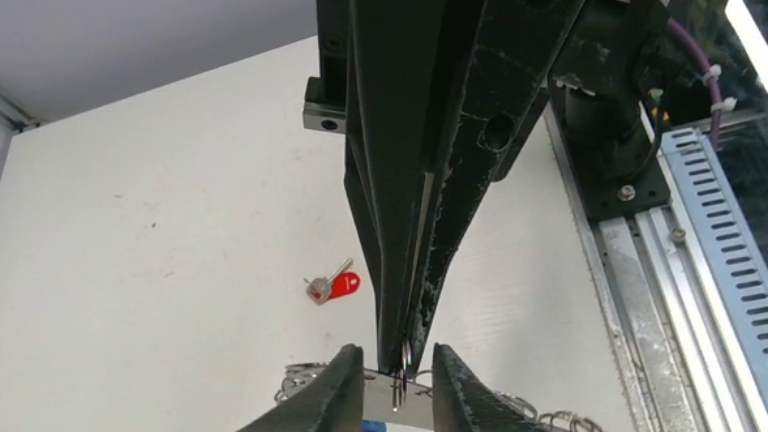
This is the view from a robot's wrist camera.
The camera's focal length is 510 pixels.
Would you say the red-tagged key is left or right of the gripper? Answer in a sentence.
Relative to the gripper, the red-tagged key is on the left.
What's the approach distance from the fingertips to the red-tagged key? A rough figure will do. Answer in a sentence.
Depth-wise, along the approach, the red-tagged key lies in front of the fingers by 23 cm.
